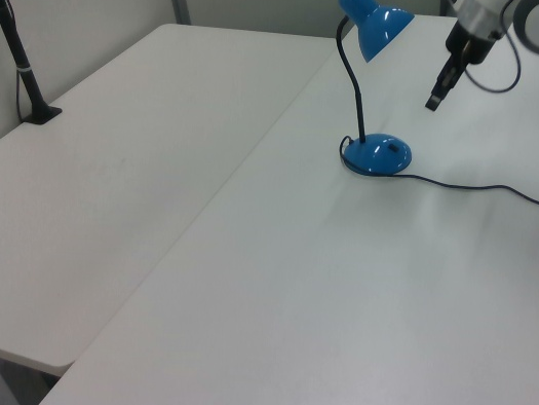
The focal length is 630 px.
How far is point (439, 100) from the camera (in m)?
1.15
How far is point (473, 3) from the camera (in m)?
1.00
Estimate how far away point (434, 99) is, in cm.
114.9
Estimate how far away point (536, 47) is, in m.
0.91
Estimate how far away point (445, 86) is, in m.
1.08
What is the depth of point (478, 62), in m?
1.07
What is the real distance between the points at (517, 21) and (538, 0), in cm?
4.3
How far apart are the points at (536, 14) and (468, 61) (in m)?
0.19
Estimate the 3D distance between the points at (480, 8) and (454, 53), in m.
0.09
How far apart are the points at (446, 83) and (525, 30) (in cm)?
19.5
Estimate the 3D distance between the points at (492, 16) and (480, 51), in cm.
7.1
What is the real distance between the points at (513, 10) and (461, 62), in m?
0.12
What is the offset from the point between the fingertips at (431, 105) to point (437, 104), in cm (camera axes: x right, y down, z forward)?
0.9, 0.0, -1.5
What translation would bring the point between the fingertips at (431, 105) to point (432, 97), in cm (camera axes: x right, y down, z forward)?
-0.3, -1.2, -2.7
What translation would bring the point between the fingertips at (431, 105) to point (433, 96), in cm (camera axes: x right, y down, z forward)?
-0.1, -1.3, -2.9
